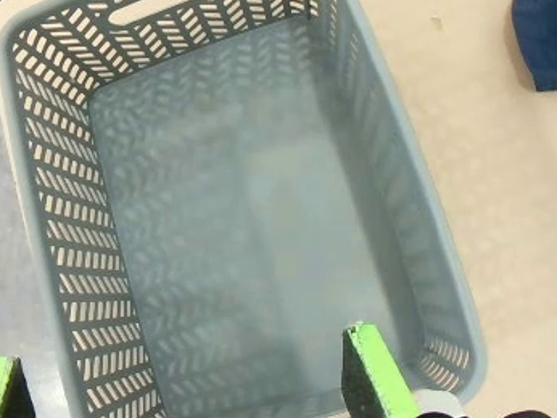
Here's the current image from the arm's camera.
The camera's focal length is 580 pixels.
Range to the surface at (216, 5)?
Answer:
0.403 m.
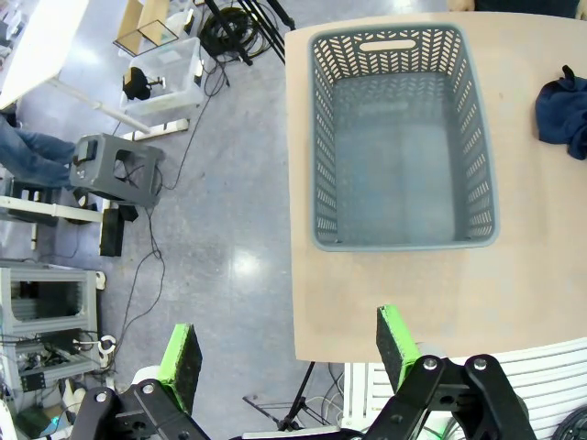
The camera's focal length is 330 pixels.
Range to the surface at (292, 100)?
Answer:
0.556 m.
